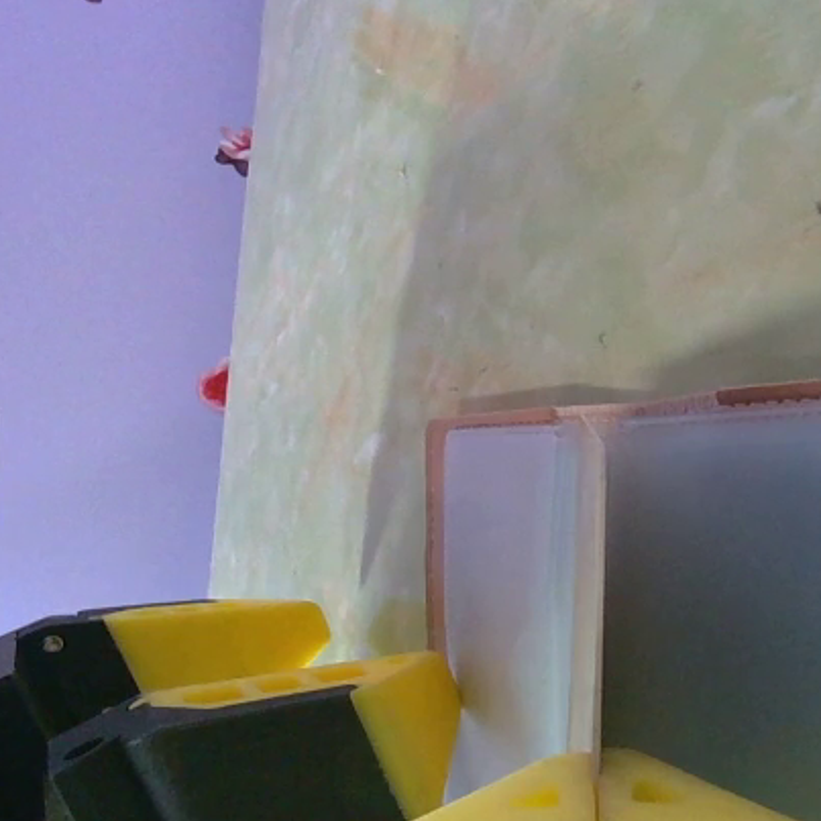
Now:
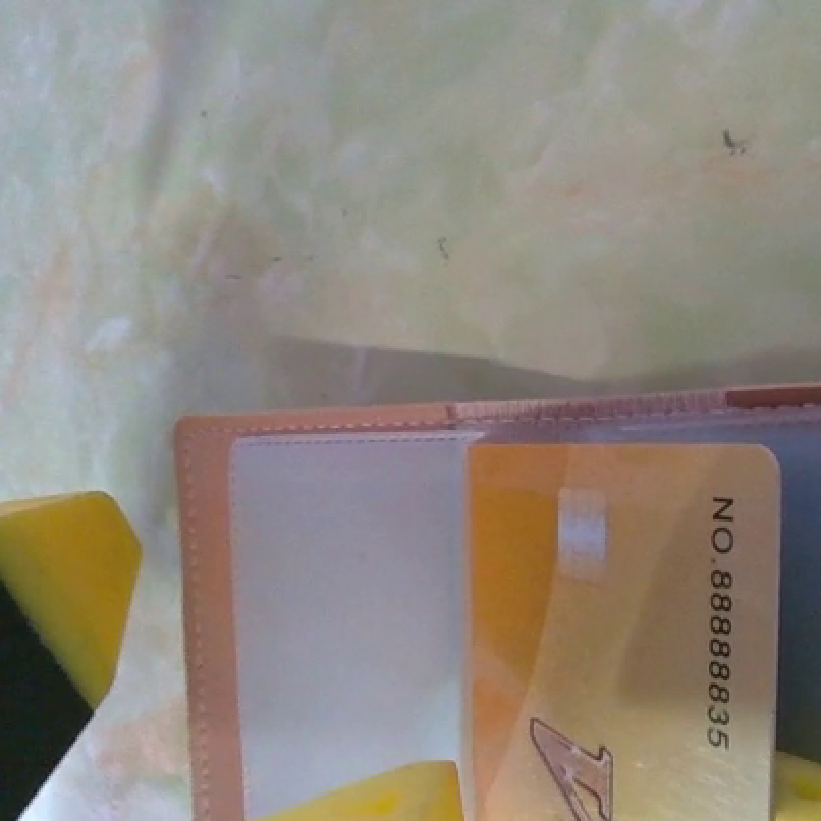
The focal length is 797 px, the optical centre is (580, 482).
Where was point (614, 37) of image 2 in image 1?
[728, 143]
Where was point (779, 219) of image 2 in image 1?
out of view
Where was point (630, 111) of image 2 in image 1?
[741, 200]
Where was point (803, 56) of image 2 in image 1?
out of view
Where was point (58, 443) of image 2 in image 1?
[331, 541]
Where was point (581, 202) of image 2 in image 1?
[705, 284]
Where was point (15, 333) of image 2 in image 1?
[310, 456]
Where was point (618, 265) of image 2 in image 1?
[735, 333]
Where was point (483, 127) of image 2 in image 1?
[632, 236]
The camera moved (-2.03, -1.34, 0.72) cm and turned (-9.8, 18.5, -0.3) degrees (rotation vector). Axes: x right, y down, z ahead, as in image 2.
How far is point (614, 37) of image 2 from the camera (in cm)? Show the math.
Match in image 1: (728, 143)
Lens distortion: small
Corrected for the turn = (728, 143) rotated by (9.8, -18.5, 0.3) degrees = (472, -29)
Parallax in x = 472 − 614 = -142 px
Pixels from centre = 472 − 580 = -108 px
Depth = (focal length × move right − pixels from centre × move ahead) / parallax = (797 × (-2.03) − (-108) × 0.72) / (-142) = (-1617.91 − (-77.76)) / (-142) = -1540.15 / (-142) = 10.8 cm
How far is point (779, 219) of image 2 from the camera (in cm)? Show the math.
Match in image 1: out of view, so can't triangulate
Depth by eye ≈ 9.5 cm
